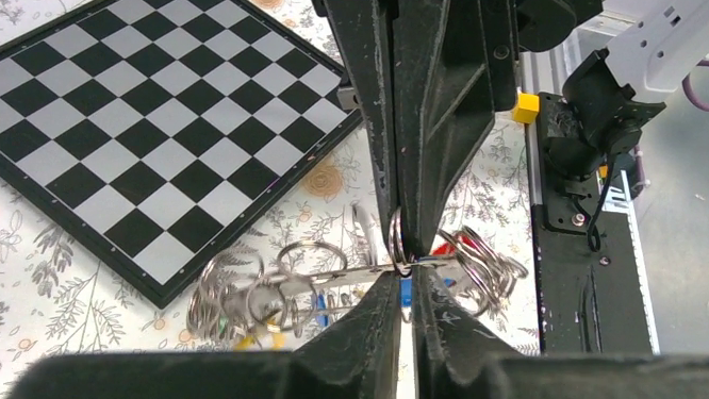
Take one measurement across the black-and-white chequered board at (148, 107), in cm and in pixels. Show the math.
Actual span ≈ 31.3 cm
Edge pixels: (41, 208), (254, 9)
Span in the image = √((254 - 41)² + (208 - 9)²) = 291 px
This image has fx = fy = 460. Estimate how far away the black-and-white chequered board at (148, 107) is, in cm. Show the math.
Distance from the camera = focal length · actual span / span in the image = 460 · 31.3 / 291 = 49.5 cm
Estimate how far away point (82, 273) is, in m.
0.392
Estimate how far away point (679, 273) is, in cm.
52.1
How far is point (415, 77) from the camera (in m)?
0.137
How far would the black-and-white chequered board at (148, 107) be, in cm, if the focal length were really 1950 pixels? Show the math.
Distance from the camera = focal length · actual span / span in the image = 1950 · 31.3 / 291 = 209.7 cm
